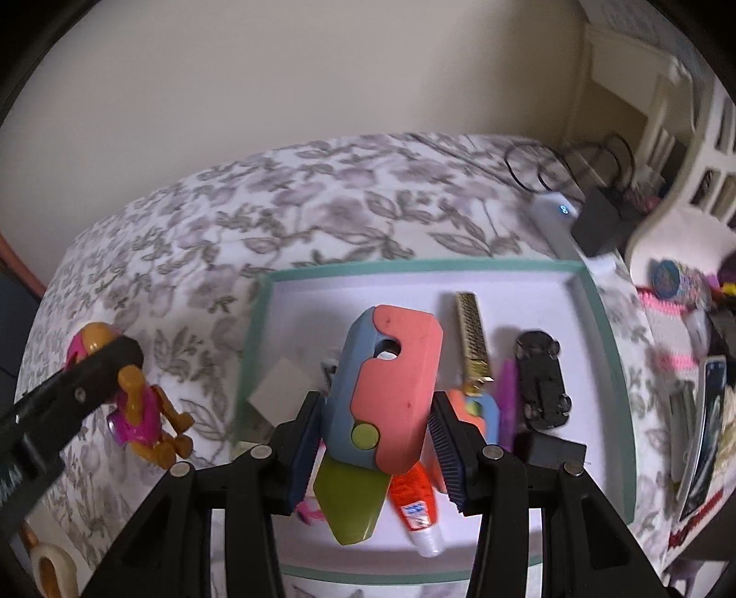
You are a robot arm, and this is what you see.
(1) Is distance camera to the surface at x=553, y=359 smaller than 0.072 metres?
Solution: no
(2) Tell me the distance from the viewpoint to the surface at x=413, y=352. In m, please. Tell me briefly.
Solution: The surface at x=413, y=352 sits 0.115 metres from the camera.
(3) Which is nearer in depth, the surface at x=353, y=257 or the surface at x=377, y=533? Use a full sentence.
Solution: Comparing how far the surface at x=353, y=257 and the surface at x=377, y=533 are from the camera, the nearer is the surface at x=377, y=533.
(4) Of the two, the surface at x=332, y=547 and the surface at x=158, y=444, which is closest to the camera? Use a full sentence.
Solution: Looking at the surface at x=332, y=547 and the surface at x=158, y=444, the camera sits closer to the surface at x=158, y=444.
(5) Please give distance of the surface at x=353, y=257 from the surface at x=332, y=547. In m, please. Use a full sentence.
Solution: The actual distance between the surface at x=353, y=257 and the surface at x=332, y=547 is close to 0.251 metres.
